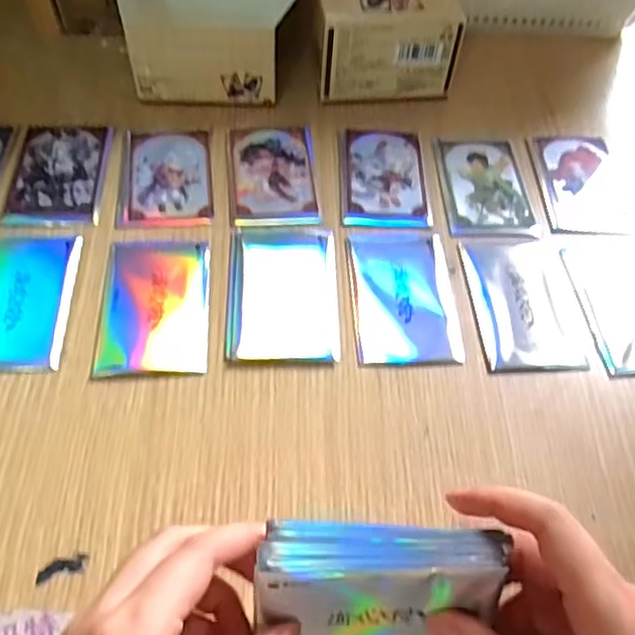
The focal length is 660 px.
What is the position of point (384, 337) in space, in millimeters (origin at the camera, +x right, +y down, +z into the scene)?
(39, 12, 378)

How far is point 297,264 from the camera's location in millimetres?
403

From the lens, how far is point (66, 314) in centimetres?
37.7

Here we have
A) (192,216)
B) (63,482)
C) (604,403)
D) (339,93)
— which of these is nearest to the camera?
(63,482)

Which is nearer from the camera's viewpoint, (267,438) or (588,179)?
(267,438)

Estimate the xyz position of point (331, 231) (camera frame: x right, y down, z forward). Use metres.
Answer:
(0.009, -0.055, 0.419)

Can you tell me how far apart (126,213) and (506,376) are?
255 mm

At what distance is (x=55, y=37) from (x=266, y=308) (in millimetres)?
307

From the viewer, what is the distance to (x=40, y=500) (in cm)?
31.5

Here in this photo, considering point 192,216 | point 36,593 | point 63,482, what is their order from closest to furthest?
point 36,593
point 63,482
point 192,216

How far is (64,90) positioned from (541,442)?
423mm

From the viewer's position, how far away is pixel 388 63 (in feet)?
1.570

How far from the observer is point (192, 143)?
0.463 meters

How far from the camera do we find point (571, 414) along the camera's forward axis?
1.161ft

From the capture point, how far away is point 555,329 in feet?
1.269

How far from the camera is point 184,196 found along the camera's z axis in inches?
17.06

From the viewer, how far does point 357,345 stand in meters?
0.373

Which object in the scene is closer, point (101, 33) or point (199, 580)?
point (199, 580)

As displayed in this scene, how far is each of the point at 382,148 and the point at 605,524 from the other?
0.932ft

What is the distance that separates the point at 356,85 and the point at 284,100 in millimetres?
56

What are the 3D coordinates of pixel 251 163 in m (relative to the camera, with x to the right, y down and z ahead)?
(-0.046, -0.107, 0.455)

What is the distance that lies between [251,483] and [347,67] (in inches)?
12.11

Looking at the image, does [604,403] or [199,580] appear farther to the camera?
[604,403]
